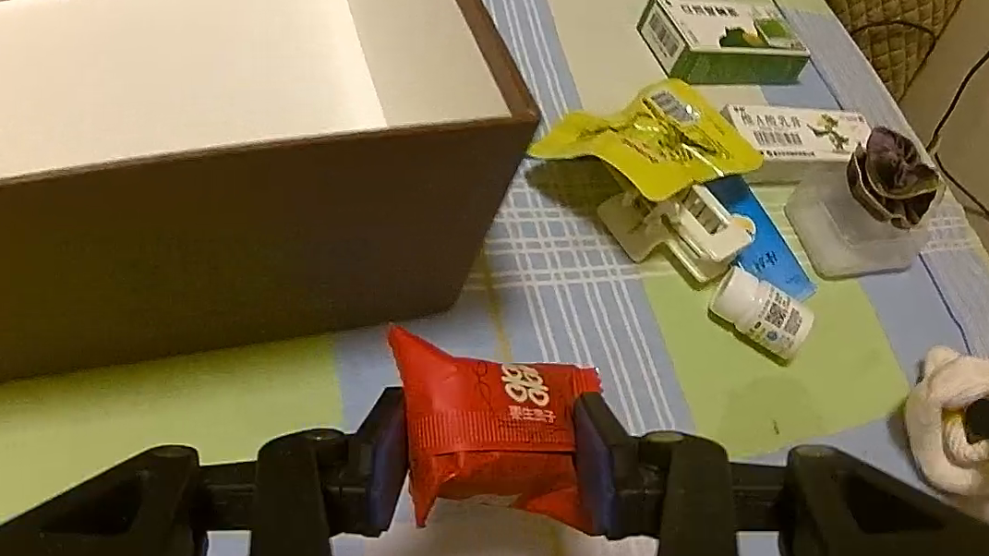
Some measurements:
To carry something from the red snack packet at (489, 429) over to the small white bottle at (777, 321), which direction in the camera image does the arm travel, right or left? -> right
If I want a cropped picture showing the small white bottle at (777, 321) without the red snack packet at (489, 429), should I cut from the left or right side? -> left
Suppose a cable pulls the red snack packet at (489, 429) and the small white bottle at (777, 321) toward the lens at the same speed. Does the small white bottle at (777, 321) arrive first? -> no
